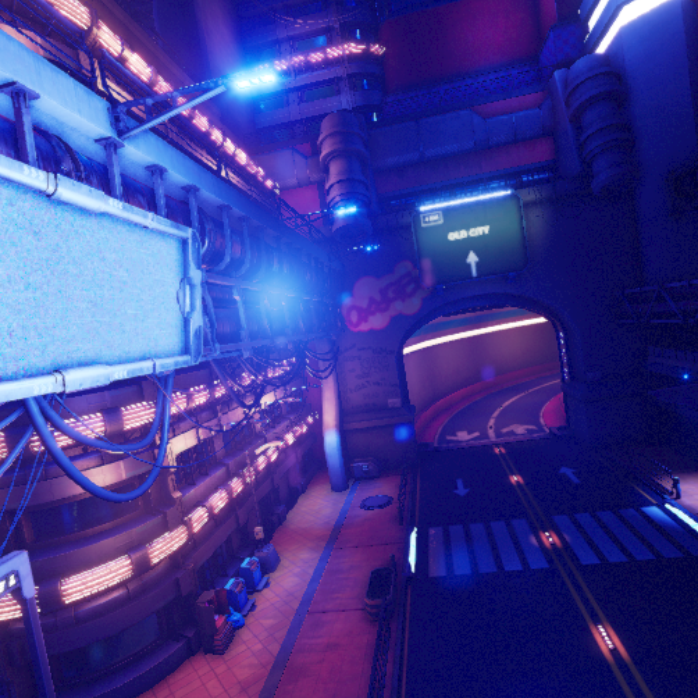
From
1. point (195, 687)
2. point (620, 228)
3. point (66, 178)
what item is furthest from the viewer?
point (620, 228)

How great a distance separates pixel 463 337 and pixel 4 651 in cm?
5353

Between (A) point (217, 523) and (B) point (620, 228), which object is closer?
(A) point (217, 523)

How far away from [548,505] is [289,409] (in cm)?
1869

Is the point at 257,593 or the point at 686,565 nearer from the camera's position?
the point at 686,565

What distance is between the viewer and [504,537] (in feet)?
68.8

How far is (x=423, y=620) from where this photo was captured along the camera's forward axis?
16.1m

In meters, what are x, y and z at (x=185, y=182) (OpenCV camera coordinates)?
(-4.11, -4.21, 11.58)

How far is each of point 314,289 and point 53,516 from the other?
15651 millimetres

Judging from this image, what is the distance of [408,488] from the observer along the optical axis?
94.7ft

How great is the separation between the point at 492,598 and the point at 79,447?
51.5 feet

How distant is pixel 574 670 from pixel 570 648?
2.97ft

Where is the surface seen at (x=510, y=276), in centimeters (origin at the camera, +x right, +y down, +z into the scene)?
(1139, -509, 3062)

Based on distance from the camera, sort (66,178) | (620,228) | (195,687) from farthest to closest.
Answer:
(620,228)
(195,687)
(66,178)

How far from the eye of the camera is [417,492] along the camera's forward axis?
28369 millimetres

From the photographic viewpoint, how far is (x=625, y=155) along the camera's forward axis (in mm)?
26143

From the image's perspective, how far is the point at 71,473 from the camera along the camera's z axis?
29.0 feet

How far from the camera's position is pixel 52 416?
348 inches

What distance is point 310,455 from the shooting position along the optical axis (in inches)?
1434

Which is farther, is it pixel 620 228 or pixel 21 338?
pixel 620 228

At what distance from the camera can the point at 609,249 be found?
30123 mm

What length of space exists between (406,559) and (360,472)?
11.9 meters

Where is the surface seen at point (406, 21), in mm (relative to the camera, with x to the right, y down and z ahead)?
(5471, -30319, 41487)
